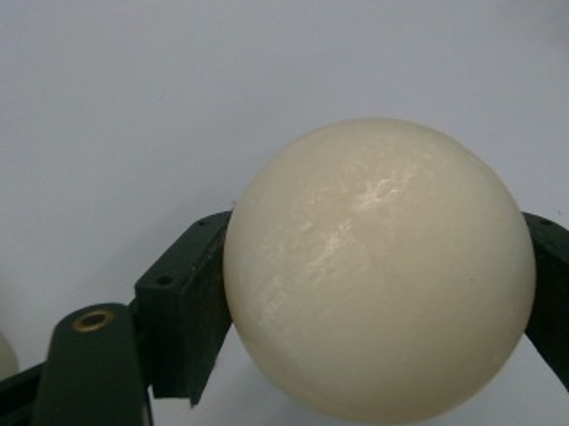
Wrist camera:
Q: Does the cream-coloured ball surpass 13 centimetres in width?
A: nope
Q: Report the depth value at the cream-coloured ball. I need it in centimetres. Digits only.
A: 6.7
